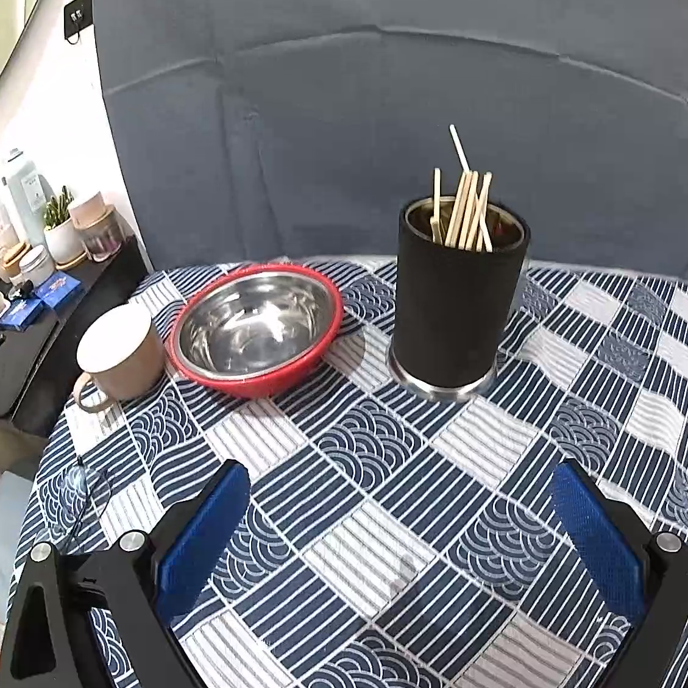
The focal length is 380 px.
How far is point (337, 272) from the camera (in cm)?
50.2
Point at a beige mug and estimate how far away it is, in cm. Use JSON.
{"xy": [120, 351], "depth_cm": 30.3}
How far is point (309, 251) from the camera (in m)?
0.517
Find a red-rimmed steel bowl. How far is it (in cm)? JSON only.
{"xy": [260, 329], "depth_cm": 40.0}
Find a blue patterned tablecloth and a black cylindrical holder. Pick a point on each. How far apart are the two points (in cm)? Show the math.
Blue patterned tablecloth: pixel (400, 509), depth ≈ 28.8 cm
Black cylindrical holder: pixel (455, 314), depth ≈ 29.8 cm
Gap across the image ≈ 16.4 cm
Depth gap = 29.8 − 28.8 = 1.0 cm
Total distance = √(gap across the image² + depth gap²) = √(16.4² + 1.0²) = 16.4 cm
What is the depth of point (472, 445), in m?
0.332
